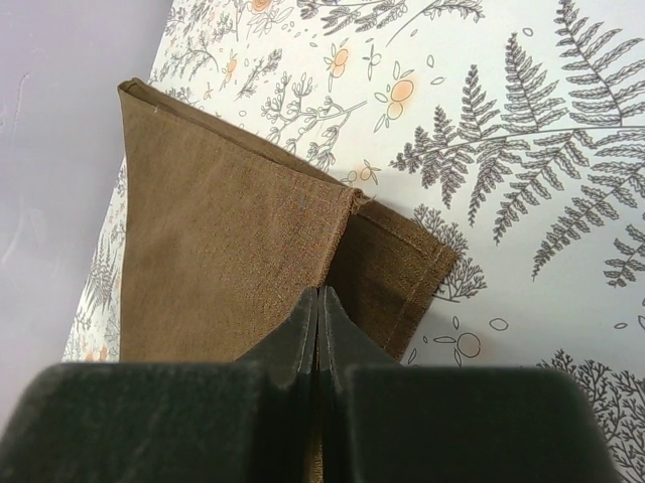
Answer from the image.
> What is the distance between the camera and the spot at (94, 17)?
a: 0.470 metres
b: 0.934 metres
a
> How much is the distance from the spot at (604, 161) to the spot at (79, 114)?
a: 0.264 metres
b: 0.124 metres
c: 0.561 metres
c
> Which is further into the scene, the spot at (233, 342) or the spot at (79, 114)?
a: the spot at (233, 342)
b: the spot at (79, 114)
b
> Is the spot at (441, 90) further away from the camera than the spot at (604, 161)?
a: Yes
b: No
a
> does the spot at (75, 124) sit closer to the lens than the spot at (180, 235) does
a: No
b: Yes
a
